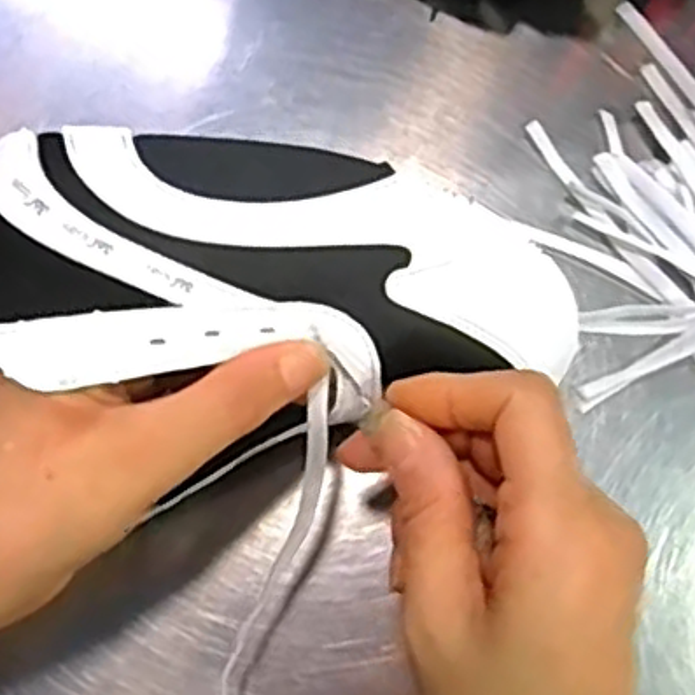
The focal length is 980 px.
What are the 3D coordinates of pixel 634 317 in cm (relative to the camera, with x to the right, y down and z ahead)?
(11.0, -1.1, 37.3)

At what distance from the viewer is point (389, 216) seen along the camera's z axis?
0.283 metres

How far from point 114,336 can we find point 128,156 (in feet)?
0.179

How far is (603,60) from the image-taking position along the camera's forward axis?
0.403m

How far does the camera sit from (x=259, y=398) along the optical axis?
271 mm

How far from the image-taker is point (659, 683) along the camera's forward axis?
366 millimetres

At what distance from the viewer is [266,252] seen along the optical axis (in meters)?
0.273

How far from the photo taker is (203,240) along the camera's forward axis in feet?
0.885

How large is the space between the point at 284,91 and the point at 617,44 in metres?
0.140

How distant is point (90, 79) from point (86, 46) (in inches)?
0.59

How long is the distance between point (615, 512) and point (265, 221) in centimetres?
12.2

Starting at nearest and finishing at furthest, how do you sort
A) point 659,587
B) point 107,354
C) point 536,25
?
1. point 107,354
2. point 659,587
3. point 536,25

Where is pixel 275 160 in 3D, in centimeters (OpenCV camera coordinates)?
(-2.1, -5.4, 28.3)

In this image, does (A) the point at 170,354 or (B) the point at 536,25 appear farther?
(B) the point at 536,25

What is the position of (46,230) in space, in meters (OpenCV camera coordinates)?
(-0.080, -0.031, 0.263)

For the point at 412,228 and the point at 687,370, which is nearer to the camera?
the point at 412,228

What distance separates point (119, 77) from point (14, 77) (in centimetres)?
4.4

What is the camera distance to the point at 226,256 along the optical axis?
0.886 feet

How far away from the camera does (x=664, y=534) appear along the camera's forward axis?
36.9 cm

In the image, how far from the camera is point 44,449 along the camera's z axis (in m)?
0.253

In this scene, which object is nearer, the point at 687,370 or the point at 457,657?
the point at 457,657

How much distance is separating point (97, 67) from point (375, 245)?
0.189 m

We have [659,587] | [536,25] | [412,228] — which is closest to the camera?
[412,228]
